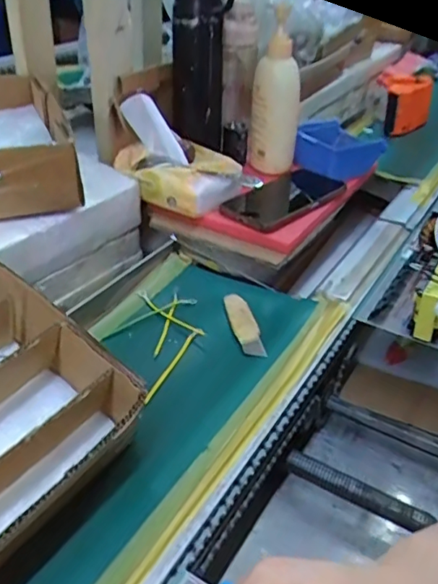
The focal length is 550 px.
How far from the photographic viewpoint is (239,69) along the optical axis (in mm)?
809

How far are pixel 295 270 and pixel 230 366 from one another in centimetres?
39.2

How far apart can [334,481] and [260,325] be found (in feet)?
0.481

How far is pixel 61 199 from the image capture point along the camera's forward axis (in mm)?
563

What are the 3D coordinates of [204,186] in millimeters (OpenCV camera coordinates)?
(-17, -123, 644)

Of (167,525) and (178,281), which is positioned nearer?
(167,525)

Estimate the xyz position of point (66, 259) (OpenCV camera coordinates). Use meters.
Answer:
(-0.167, -0.036, 0.605)

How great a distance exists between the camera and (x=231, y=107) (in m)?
0.842

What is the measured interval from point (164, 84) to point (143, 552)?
60.4 centimetres

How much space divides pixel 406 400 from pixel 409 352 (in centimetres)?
6.2

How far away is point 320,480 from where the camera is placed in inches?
18.71

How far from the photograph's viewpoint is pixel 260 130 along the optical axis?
0.749m

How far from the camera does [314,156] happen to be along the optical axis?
74.4 cm

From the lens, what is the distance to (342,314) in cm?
52.8

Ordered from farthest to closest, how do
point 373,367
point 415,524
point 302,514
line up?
point 373,367, point 302,514, point 415,524

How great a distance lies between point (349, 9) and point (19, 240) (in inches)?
33.02

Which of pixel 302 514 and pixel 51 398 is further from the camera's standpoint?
pixel 302 514

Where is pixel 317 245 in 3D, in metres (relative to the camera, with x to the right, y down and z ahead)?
(0.146, -0.070, 0.823)

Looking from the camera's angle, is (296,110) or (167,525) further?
(296,110)

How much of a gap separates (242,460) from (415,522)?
15.9 centimetres

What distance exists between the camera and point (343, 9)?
1.059 m

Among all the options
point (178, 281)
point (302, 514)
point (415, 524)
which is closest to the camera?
point (415, 524)

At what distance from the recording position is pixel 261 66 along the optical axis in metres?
0.722
